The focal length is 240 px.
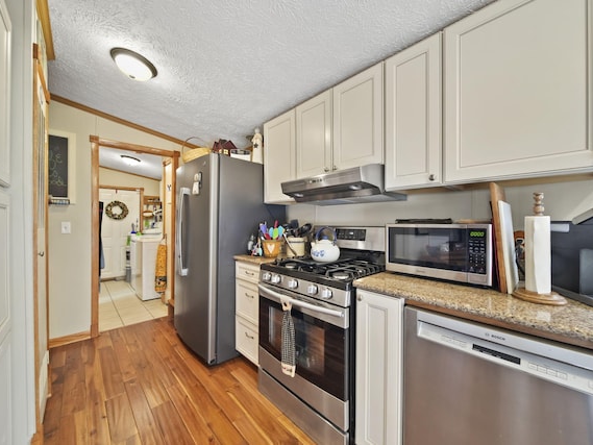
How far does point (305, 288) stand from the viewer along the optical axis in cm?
139

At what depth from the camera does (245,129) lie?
2682 mm

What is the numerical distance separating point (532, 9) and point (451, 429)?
1719 millimetres

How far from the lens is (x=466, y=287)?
114 cm

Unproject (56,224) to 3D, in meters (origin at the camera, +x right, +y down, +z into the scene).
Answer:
(-2.39, 0.02, 2.51)

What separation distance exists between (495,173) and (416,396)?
3.41ft

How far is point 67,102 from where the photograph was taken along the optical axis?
101 inches

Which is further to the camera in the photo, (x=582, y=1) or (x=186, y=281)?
(x=186, y=281)

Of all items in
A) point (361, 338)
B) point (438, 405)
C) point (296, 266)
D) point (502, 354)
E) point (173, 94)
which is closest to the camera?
point (502, 354)

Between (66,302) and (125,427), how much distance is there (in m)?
1.75

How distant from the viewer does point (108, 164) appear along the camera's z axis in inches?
192

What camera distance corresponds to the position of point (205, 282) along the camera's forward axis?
2.06 metres

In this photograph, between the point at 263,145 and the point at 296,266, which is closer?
the point at 296,266

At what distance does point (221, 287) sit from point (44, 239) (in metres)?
1.25

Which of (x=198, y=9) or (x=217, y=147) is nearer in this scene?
(x=198, y=9)

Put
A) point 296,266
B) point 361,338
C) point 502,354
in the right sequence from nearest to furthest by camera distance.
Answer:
point 502,354, point 361,338, point 296,266

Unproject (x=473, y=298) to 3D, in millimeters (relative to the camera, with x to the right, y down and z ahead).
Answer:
(717, 307, 964)

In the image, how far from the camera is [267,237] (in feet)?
7.08

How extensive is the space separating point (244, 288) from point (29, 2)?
1990 mm

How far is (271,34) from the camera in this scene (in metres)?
1.44

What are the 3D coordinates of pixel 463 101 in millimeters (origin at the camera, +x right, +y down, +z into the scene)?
(813, -588, 1161)

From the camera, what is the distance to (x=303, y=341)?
1.43 meters

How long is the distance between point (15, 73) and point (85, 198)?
179 centimetres
